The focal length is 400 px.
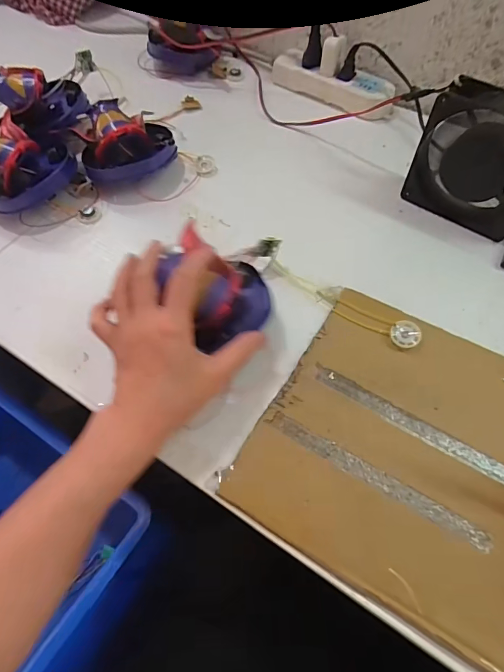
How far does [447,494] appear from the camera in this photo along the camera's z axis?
0.990ft

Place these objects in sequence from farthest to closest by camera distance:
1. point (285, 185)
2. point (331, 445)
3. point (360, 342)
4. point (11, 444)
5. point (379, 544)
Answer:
1. point (11, 444)
2. point (285, 185)
3. point (360, 342)
4. point (331, 445)
5. point (379, 544)

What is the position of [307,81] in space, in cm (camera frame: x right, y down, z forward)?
(7.7, -34.9, 55.0)

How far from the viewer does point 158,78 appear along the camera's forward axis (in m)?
0.600

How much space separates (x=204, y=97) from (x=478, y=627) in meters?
0.649

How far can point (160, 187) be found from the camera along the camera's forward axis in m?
0.483

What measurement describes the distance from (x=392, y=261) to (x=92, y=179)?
0.350 metres

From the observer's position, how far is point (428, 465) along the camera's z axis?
0.312 metres

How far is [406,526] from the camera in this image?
289 millimetres

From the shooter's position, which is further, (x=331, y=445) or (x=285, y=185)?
(x=285, y=185)

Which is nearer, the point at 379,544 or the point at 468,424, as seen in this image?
the point at 379,544

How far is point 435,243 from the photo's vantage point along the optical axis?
42.1 centimetres

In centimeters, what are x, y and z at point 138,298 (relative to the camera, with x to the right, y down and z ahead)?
(-9.0, -3.0, 31.6)

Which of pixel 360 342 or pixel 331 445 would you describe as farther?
pixel 360 342

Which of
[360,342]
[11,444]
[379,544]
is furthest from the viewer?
[11,444]

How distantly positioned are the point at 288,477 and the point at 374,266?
240 millimetres

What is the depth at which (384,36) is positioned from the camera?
1.662ft

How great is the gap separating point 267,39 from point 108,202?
0.366m

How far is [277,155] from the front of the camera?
1.689ft

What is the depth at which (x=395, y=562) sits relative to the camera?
0.280 meters

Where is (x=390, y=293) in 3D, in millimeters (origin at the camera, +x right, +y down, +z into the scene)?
(141, -43, 407)

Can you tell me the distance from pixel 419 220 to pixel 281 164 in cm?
18.5

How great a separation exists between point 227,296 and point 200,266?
1.29 inches
